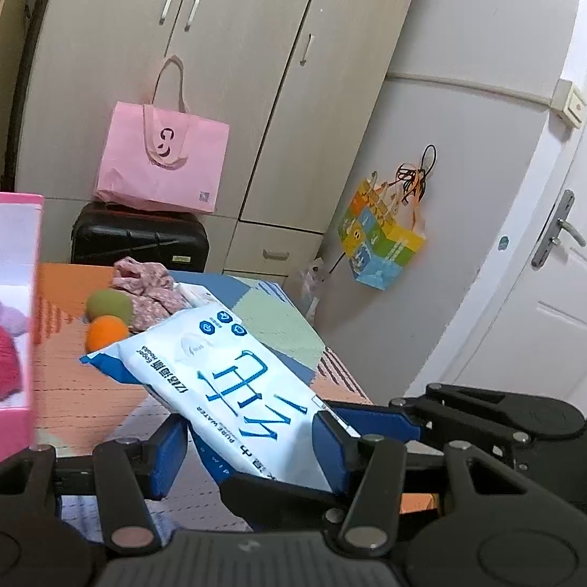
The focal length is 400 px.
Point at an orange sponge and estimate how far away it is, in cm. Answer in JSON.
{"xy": [106, 331], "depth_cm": 33.7}
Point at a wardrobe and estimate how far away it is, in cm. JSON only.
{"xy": [242, 80], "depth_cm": 97.0}
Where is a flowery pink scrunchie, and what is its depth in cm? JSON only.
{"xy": [149, 294], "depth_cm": 42.3}
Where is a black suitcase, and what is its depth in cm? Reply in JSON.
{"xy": [141, 240], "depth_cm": 94.7}
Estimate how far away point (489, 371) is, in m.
1.008
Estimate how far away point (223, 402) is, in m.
0.160
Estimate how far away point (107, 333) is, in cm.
33.7
